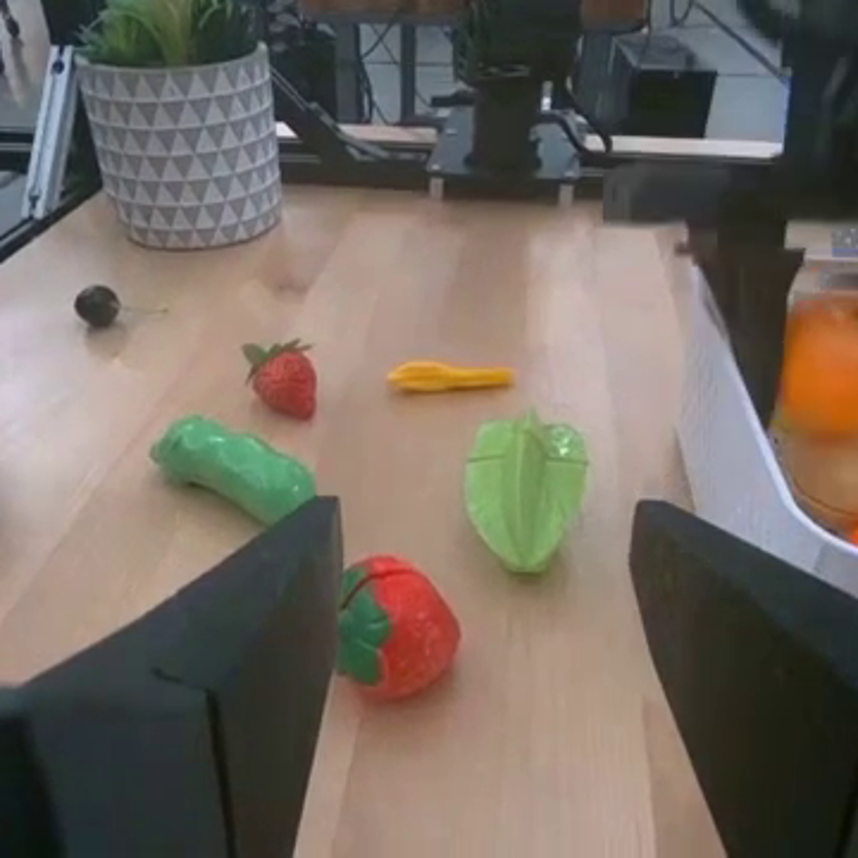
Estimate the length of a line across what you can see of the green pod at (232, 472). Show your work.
Physical size ≈ 2.9 cm
Endpoints: (222, 495), (250, 435)
Size in the image = √((250 - 222)² + (495 - 435)²) = 66 px
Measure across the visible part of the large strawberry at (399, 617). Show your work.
Physical size ≈ 4.4 cm
Endpoints: (399, 558), (399, 697)
Size in the image = 697 - 558 = 139 px
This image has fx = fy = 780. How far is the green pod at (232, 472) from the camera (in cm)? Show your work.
Depth = focal length × physical size / size in the image = 780 × 2.9 / 66 = 34.3 cm
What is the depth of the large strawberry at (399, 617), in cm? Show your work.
Depth = focal length × physical size / size in the image = 780 × 4.4 / 139 = 24.7 cm
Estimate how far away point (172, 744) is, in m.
0.049
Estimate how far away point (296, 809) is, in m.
0.088
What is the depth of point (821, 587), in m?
0.081
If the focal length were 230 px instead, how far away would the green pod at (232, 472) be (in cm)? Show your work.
Depth = focal length × physical size / size in the image = 230 × 2.9 / 66 = 10.1 cm
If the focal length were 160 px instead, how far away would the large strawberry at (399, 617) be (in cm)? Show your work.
Depth = focal length × physical size / size in the image = 160 × 4.4 / 139 = 5.1 cm
